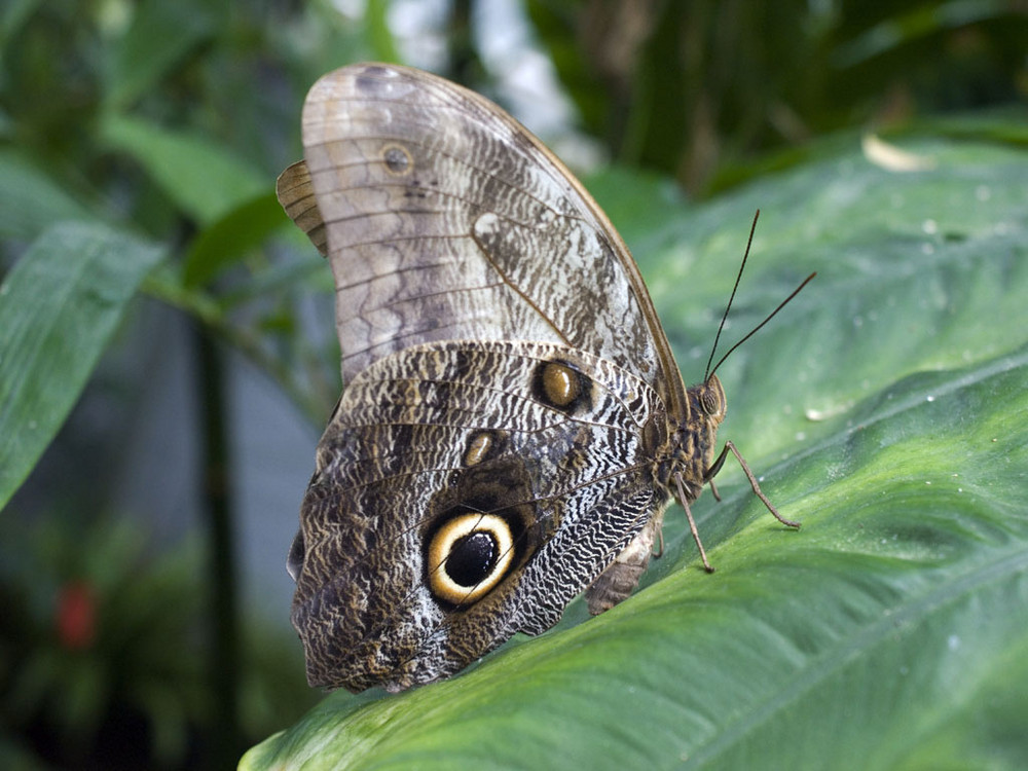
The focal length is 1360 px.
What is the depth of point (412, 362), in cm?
21.5
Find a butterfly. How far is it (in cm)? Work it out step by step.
Position in the image: (473, 388)
Endpoints: (442, 79), (493, 645)
Apparent size = sqrt((493 - 442)^2 + (645 - 79)^2) = 568 px
Real size ≈ 9.0 cm
Distance from the camera = focal length * real size / apparent size = 1360 * 9.0 / 568 = 21.5 cm
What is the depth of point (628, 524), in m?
0.225
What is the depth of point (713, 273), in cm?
27.4
